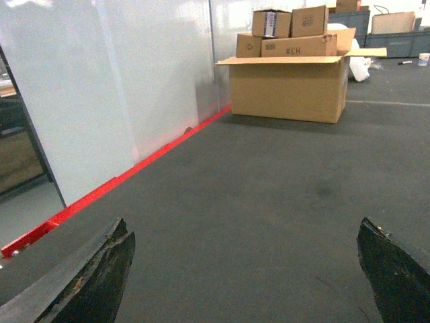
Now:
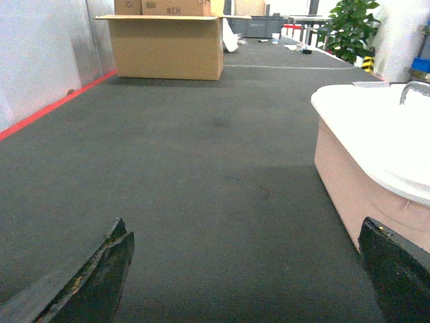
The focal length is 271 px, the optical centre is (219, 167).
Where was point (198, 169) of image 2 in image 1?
[285, 257]
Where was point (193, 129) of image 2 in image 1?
[293, 194]
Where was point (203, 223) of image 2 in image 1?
out of view
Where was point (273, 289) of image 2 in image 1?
out of view
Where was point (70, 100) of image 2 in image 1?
[184, 140]
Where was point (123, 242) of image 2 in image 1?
on the gripper
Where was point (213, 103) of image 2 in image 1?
[323, 157]
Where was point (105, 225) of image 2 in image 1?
[173, 314]
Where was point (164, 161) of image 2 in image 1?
[251, 236]
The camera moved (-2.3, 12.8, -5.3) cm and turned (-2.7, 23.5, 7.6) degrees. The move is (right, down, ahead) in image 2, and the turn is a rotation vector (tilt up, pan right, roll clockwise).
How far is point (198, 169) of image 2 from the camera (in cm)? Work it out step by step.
Match in image 1: (285, 257)
Lens distortion: small
With the camera's turn undone = (285, 257) rotated by (2.7, -23.5, -7.6) degrees = (182, 239)
Shift in y = 239 - 169 = 70 px
Pixels from centre = 239 - 167 = 72 px
Depth = (focal length * move down - pixels from centre * move ahead) / shift = (271 * 12.8 - 72 * (-5.3)) / 70 = (3468.8 - (-381.6)) / 70 = 3850.4 / 70 = 55.0 cm
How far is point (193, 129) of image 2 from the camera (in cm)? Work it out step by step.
Match in image 1: (293, 194)
Lens distortion: small
With the camera's turn undone = (293, 194) rotated by (2.7, -23.5, -7.6) degrees = (182, 178)
Shift in y = 178 - 129 = 49 px
Pixels from centre = 178 - 167 = 11 px
Depth = (focal length * move down - pixels from centre * move ahead) / shift = (271 * 12.8 - 11 * (-5.3)) / 49 = (3468.8 - (-58.3)) / 49 = 3527.1 / 49 = 72.0 cm
